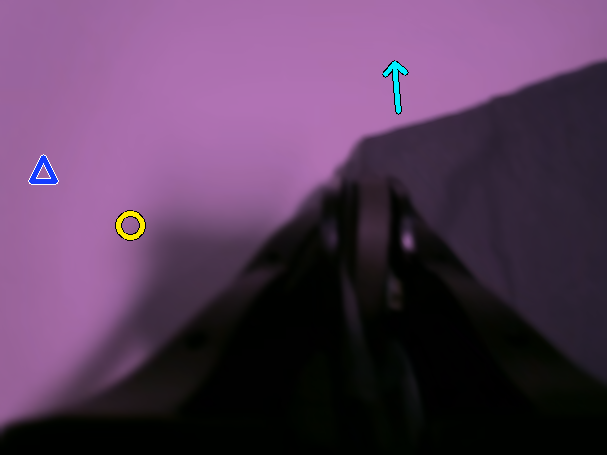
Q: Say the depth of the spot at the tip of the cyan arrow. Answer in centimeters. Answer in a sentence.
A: The depth of the spot at the tip of the cyan arrow is 18.4 cm.
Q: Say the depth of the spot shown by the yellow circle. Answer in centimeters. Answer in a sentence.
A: The distance from the camera to the spot shown by the yellow circle is 17.4 cm.
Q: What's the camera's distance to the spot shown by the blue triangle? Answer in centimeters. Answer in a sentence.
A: The estimated depth of the spot shown by the blue triangle from the camera is 17.2 cm.
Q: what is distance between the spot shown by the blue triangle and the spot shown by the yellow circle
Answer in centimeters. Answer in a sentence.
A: Measured point to point, the spot shown by the blue triangle and the spot shown by the yellow circle are 4.0 cm apart.
